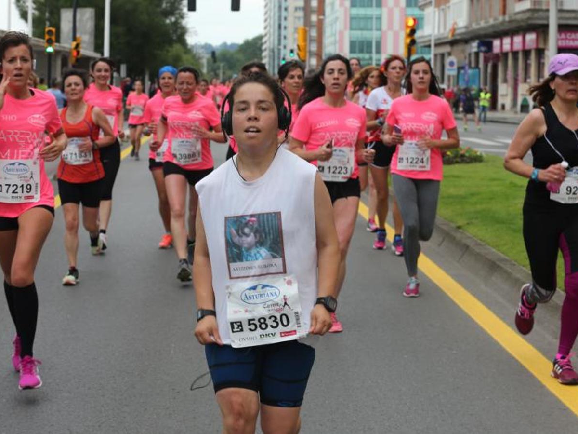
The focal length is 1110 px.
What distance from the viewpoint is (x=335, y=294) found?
4.01 m

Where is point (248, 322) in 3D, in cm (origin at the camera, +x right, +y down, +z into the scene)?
(-14, 36, 381)

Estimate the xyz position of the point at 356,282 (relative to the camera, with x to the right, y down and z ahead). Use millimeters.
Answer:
(585, 569, 9616)

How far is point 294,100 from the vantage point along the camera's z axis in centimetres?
949

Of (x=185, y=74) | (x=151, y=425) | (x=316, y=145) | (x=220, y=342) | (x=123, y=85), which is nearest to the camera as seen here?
(x=220, y=342)

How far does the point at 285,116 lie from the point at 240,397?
3.29 ft

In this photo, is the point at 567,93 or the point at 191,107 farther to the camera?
the point at 191,107

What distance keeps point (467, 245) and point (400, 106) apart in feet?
7.39

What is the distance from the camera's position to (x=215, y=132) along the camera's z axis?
9.92 metres

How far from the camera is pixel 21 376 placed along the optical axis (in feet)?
19.8

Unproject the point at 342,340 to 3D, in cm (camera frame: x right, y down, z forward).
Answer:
(35, 81, 734)

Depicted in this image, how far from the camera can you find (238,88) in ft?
12.8

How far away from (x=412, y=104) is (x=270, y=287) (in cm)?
539

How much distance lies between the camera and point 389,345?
716cm

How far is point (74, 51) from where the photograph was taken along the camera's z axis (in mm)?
38732

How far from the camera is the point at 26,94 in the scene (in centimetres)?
617

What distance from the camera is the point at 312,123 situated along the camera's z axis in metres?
7.85

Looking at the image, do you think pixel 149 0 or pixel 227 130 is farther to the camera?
pixel 149 0

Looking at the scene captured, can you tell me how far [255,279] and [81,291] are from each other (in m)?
5.49

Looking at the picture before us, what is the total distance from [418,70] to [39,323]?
11.5 ft

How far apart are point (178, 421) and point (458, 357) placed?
7.00 ft

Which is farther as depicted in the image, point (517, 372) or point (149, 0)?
point (149, 0)

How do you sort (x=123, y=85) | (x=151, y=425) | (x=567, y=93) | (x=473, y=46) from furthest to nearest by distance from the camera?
1. (x=473, y=46)
2. (x=123, y=85)
3. (x=567, y=93)
4. (x=151, y=425)
